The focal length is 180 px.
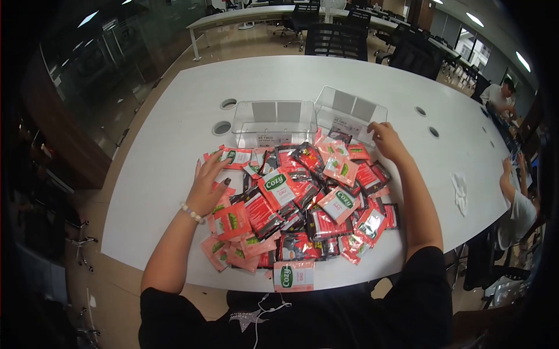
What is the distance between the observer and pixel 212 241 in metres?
0.34

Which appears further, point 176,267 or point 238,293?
point 238,293

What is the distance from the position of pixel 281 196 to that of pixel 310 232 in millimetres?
91

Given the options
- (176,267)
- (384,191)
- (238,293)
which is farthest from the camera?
(238,293)

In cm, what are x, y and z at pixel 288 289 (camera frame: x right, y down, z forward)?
(1.9, 22.2, 29.2)

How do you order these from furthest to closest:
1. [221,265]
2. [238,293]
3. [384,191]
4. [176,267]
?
[238,293]
[384,191]
[221,265]
[176,267]

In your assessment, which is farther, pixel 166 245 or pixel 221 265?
pixel 221 265

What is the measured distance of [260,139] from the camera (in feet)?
1.41

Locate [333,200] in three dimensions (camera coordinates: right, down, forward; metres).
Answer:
(0.114, 0.054, 0.352)

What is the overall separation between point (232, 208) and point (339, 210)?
0.711ft

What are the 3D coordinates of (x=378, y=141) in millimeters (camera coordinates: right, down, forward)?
(242, -78, 376)

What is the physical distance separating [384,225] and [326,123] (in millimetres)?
327

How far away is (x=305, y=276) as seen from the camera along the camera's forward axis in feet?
0.98

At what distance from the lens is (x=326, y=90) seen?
1.613ft

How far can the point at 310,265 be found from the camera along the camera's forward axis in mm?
305

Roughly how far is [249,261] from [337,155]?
0.31 m

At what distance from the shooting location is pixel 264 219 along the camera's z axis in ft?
1.10

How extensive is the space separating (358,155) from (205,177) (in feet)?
1.18

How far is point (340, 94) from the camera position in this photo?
48.7cm

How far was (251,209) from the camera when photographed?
1.144ft

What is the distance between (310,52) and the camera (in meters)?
0.93

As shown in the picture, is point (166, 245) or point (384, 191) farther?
point (384, 191)

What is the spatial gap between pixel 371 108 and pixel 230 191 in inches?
18.34
